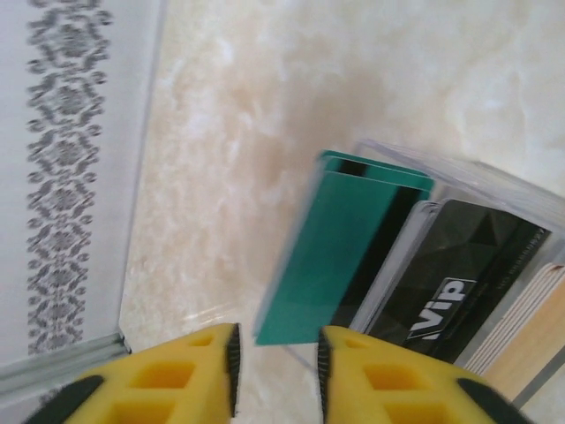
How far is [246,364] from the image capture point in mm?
292

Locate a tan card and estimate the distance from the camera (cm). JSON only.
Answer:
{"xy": [531, 339], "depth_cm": 10.7}

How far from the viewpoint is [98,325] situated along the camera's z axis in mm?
547

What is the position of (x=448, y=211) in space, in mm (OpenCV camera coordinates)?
(53, -1, 106)

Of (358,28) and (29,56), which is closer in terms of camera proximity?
(358,28)

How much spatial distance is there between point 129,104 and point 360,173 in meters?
0.37

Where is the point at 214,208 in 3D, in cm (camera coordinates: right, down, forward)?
(-5.5, -0.5, 30.8)

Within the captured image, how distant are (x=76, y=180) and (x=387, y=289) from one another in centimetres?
41.3

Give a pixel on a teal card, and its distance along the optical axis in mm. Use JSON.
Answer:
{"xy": [339, 256], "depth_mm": 139}

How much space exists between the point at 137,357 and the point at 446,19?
183 mm

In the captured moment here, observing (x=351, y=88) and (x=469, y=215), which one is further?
(x=351, y=88)

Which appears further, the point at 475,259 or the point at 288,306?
the point at 288,306

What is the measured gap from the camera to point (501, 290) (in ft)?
0.41

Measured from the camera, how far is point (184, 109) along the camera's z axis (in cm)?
33.2

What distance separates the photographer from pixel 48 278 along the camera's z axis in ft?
1.50

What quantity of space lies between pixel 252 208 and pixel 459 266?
0.17 m

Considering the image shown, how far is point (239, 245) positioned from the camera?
0.939ft

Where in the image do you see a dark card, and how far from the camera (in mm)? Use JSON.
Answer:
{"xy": [450, 283], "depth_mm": 123}

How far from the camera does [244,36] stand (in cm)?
26.1

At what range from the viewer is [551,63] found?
134 mm
